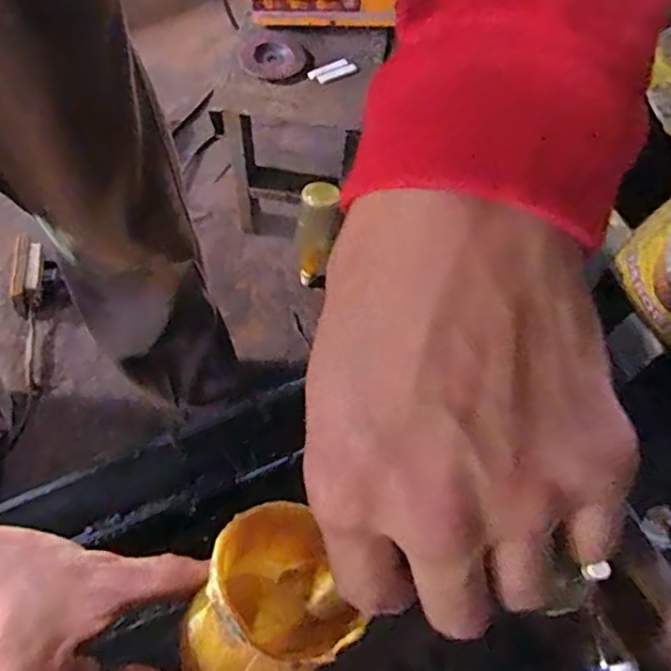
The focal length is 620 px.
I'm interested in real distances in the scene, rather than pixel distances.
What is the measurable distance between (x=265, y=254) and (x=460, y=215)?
1013mm

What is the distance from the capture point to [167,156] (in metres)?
0.547

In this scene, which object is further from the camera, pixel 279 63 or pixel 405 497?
pixel 279 63

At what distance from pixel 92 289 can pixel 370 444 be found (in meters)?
0.594

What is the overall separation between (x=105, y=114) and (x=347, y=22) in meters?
0.610

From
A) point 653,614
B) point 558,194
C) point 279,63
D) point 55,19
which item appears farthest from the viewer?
point 279,63

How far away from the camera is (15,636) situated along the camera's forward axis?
0.670 feet

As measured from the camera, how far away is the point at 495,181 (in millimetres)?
135

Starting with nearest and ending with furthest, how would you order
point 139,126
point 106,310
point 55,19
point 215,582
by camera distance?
point 215,582 → point 55,19 → point 139,126 → point 106,310

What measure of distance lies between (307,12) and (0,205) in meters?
0.650

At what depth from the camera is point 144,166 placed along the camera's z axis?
0.524m

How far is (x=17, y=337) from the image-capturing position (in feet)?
3.321

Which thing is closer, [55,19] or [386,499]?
[386,499]

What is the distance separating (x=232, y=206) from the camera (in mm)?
1131

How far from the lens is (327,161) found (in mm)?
1222

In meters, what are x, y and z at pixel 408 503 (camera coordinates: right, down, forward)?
(0.017, 0.039, 0.145)

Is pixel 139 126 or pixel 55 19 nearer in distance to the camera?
pixel 55 19

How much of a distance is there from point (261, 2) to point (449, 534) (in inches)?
37.68

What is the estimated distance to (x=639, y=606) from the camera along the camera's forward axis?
83.9 cm

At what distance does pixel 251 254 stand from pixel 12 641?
95.1cm

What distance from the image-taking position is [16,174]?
527 millimetres

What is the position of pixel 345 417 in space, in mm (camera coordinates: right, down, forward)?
(2, 20, 149)

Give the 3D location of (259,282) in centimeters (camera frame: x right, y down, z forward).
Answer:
(-13.6, -9.5, 108.9)
